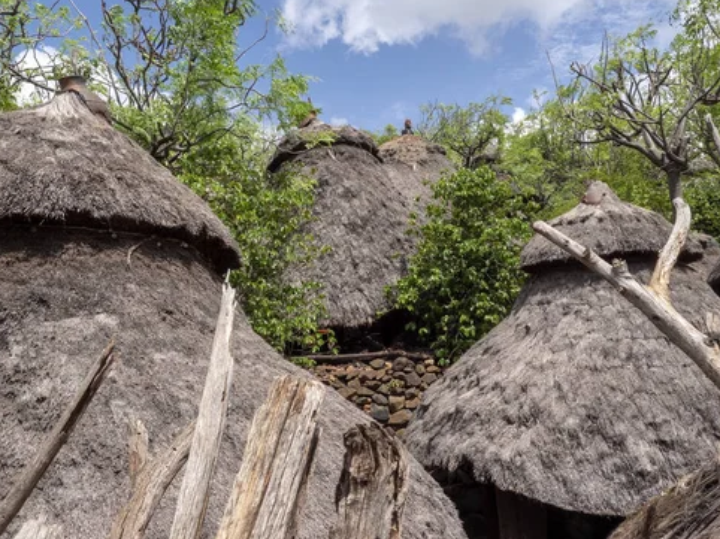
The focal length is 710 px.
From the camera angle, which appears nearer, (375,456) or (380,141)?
(375,456)

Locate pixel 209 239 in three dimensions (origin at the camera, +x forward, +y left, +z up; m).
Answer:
(5.60, 1.18, 0.24)

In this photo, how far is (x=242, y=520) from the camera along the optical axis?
65.1 inches

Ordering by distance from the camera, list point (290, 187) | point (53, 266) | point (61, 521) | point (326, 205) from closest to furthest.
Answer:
point (61, 521) → point (53, 266) → point (290, 187) → point (326, 205)

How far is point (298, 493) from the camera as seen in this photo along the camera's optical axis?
1.73 metres

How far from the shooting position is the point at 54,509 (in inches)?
139

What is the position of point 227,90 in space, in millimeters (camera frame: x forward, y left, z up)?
(9403, 1765, 2394)

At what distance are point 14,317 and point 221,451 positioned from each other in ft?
4.84

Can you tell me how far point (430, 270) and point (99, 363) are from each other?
785 cm

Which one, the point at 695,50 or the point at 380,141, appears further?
the point at 380,141

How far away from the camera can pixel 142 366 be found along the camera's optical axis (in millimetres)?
4362

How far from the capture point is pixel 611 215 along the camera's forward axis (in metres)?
7.57

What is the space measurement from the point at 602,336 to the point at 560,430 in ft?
3.68

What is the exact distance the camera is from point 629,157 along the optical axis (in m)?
17.5

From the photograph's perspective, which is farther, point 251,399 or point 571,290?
point 571,290

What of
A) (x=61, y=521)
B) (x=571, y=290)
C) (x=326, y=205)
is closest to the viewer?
(x=61, y=521)

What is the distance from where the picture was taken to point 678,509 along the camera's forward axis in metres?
3.26

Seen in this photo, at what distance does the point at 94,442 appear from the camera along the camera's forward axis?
3.84 m

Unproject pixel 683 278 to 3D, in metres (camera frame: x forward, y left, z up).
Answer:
(7.50, -3.45, -0.10)

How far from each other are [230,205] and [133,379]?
4.53 metres

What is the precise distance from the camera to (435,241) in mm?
10488

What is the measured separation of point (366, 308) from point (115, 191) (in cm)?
593

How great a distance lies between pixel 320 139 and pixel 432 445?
6663 mm
